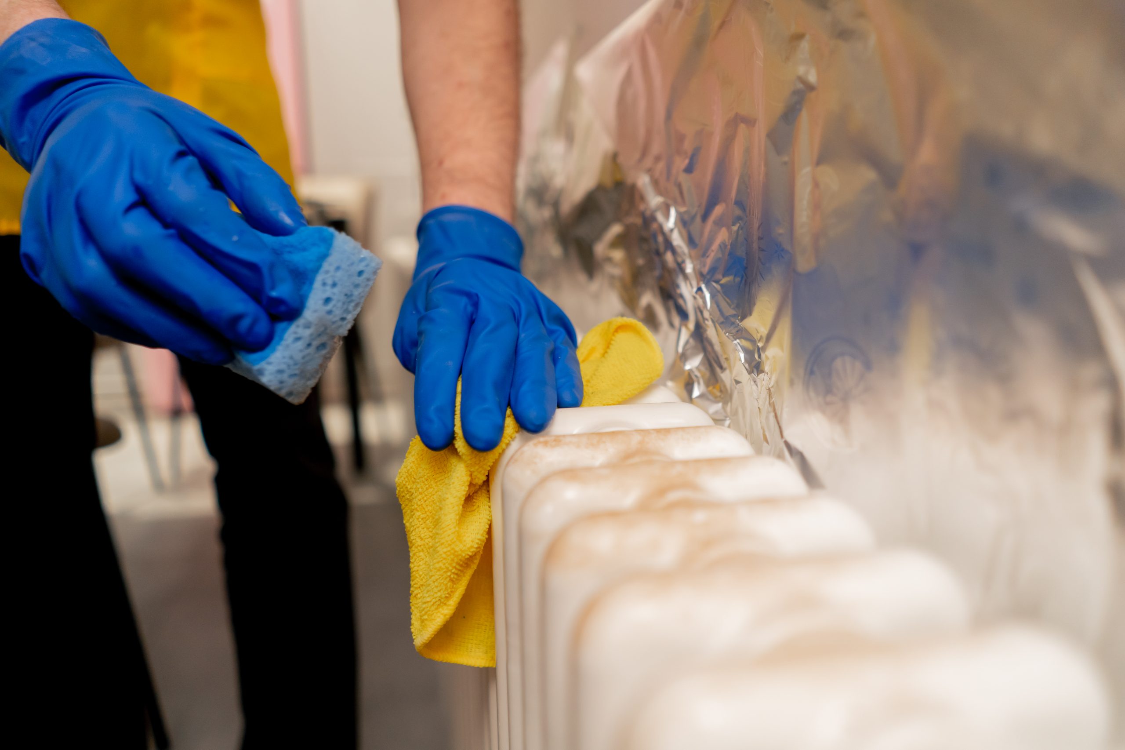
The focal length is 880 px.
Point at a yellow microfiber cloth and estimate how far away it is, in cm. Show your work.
Location: (469, 510)
Edge pixels: (412, 632), (621, 318)
Apparent span = sqrt((621 - 412)**2 + (632 - 318)**2) = 377 px
True span ~ 25.5 cm
Depth = focal length * true span / apparent span = 880 * 25.5 / 377 = 59.5 cm
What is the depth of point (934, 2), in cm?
46.4
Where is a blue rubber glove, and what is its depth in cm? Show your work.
Location: (481, 332)
Edge pixels: (450, 206), (497, 442)
Apparent span = sqrt((497 - 450)**2 + (442 - 206)**2) = 241 px
True span ~ 17.9 cm
Depth = focal length * true span / apparent span = 880 * 17.9 / 241 = 65.4 cm
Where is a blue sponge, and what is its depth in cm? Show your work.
Location: (320, 317)
Edge pixels: (277, 393), (344, 235)
Apparent span = sqrt((344 - 277)**2 + (393 - 235)**2) = 172 px
True span ~ 11.4 cm
Depth = focal length * true span / apparent span = 880 * 11.4 / 172 = 58.3 cm
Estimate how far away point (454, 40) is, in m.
0.86
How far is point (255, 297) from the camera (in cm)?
58.1
